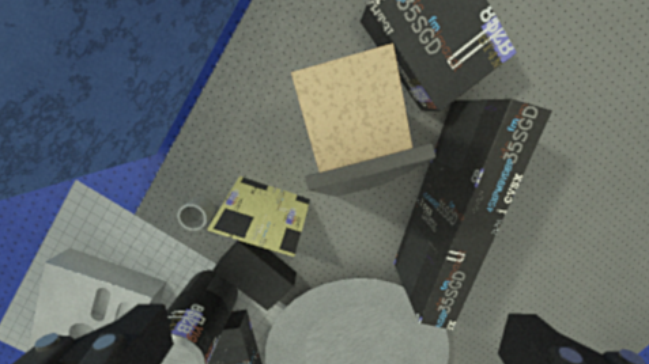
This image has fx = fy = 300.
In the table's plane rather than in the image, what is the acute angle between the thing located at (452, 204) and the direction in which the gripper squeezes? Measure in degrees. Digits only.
76

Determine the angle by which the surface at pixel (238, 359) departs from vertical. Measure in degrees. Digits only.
90

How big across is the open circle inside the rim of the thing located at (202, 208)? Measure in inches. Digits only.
1

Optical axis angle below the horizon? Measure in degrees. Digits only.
75

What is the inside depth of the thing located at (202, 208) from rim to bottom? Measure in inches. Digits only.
1

